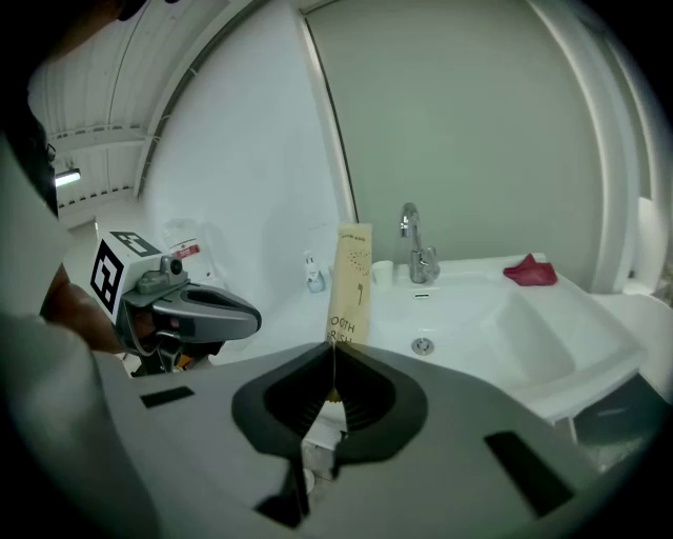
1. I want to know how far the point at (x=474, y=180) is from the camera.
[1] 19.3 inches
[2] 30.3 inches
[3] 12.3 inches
[1]
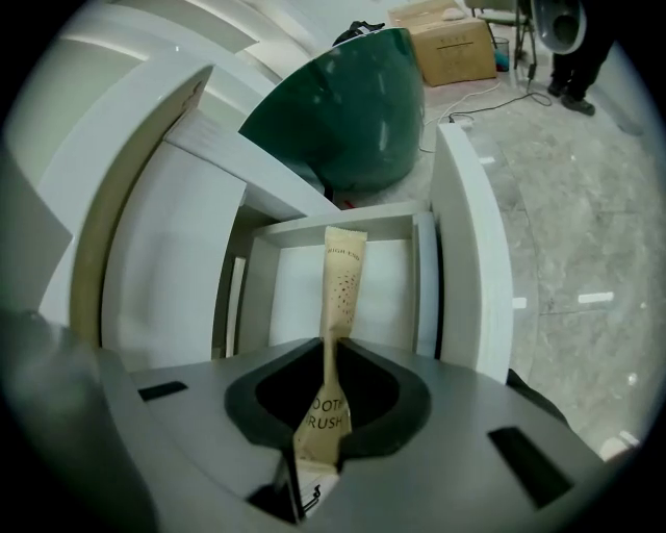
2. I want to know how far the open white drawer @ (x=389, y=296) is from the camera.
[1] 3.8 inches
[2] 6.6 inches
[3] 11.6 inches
[2]
